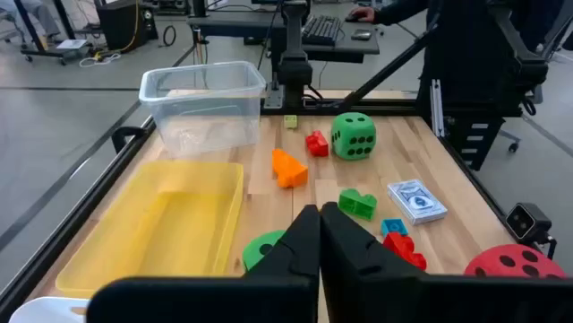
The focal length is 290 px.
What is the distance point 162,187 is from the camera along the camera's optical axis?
21.89 inches

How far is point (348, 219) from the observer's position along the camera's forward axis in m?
0.089

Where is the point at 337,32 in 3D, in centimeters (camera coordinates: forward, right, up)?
(128.1, 21.8, 58.1)

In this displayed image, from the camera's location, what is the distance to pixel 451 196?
1.801 ft

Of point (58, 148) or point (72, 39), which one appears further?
point (72, 39)

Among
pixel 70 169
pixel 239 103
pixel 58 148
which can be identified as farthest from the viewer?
pixel 58 148

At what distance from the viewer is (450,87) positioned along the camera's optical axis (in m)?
0.760

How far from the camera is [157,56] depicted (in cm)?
378.3

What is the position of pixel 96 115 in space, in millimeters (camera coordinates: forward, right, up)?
(2569, -1720, 436)

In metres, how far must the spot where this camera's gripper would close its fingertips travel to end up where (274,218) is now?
0.405

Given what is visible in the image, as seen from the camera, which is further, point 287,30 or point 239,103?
point 287,30

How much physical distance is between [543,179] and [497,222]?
1767 millimetres

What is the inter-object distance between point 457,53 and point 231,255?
706 millimetres

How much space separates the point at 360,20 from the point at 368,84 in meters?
0.907

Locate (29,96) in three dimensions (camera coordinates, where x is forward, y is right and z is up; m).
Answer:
(2.855, -2.574, 0.672)

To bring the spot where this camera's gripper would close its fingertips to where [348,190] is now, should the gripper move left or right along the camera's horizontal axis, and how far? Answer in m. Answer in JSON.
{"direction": "right", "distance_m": 0.097}

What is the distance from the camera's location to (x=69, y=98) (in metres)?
2.824

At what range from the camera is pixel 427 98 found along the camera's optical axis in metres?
0.773

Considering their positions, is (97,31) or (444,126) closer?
(444,126)

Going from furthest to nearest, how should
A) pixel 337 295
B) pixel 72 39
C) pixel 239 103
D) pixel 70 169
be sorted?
pixel 72 39 > pixel 70 169 > pixel 239 103 > pixel 337 295

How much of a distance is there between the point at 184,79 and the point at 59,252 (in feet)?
1.470

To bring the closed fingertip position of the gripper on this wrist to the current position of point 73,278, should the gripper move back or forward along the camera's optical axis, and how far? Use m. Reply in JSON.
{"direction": "forward", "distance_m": 0.252}

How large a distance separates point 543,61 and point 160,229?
3.087 feet

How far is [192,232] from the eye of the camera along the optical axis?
1.576 feet

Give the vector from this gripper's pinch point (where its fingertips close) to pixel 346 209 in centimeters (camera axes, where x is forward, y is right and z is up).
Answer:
(40.8, 9.2, -6.1)

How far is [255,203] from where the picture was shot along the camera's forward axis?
53.5 cm

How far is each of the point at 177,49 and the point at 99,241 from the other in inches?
163.57
